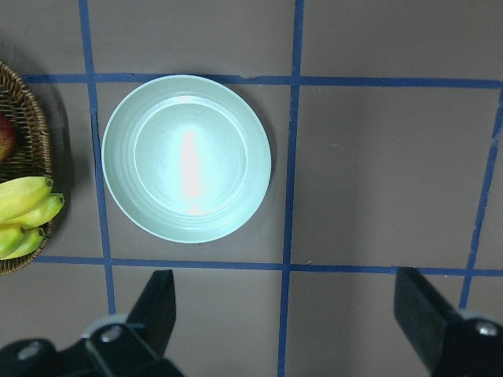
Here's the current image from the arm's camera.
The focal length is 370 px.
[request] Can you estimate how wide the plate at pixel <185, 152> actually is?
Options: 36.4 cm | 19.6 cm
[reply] 19.6 cm
